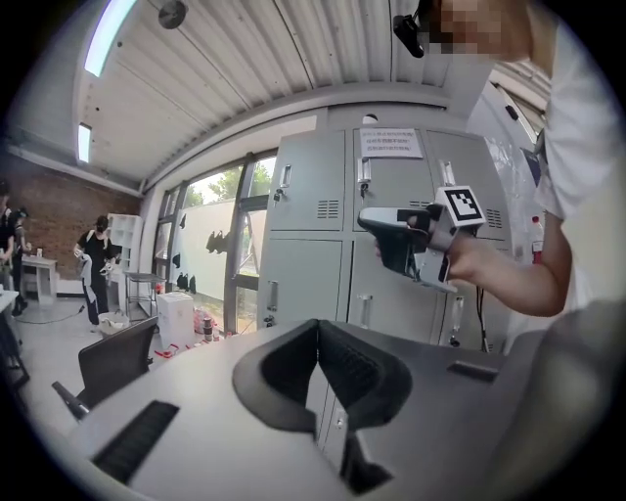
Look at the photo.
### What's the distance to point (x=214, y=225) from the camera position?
approximately 1.64 meters

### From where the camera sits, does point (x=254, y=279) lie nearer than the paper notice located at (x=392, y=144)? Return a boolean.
false

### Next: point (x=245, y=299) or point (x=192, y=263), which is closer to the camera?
point (x=245, y=299)

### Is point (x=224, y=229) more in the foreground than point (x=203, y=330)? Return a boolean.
false

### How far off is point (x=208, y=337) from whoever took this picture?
approximately 1.19 meters

